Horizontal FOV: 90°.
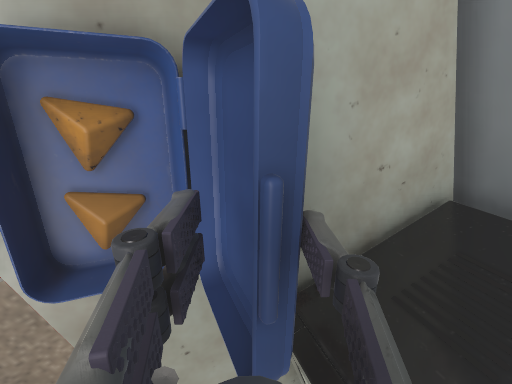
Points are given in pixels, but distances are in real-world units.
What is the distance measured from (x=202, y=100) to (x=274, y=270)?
157mm

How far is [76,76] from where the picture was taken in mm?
210

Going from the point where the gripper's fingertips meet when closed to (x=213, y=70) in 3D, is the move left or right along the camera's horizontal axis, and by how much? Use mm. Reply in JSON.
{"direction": "left", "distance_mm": 31}

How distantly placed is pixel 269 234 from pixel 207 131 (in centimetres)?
14.4

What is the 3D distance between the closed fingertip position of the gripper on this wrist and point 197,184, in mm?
115

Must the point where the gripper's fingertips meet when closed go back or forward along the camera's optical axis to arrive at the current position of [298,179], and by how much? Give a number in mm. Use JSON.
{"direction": "back", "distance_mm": 22}

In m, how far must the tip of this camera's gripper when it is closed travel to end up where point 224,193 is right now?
0.108

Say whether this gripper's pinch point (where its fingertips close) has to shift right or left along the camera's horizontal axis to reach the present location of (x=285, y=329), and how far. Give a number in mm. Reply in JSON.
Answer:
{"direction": "right", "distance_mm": 18}

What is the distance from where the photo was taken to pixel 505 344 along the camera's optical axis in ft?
0.798

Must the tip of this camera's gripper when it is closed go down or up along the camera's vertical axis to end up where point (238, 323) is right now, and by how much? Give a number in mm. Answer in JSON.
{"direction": "down", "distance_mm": 78}

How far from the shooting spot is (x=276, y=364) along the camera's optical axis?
13.9cm

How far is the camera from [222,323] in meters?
0.201

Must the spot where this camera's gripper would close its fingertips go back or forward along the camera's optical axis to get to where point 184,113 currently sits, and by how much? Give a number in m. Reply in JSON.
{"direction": "forward", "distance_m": 0.078}

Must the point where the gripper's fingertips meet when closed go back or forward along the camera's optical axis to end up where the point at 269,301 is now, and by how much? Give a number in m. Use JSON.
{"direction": "back", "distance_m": 0.019}

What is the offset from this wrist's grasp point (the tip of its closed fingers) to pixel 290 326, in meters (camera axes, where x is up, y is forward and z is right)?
(-0.046, 0.005, 0.021)

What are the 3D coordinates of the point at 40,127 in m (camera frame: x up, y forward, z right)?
(0.053, 0.211, -0.177)

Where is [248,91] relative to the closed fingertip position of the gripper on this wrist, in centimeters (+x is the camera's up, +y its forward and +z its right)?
(8.7, 2.8, -0.2)

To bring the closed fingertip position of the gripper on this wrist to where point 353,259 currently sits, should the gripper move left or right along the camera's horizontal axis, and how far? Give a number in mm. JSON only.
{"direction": "right", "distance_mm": 40}

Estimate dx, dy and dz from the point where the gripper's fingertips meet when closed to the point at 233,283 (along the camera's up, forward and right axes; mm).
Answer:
(-60, 108, -18)

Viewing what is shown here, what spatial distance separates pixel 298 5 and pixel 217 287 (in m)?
0.221
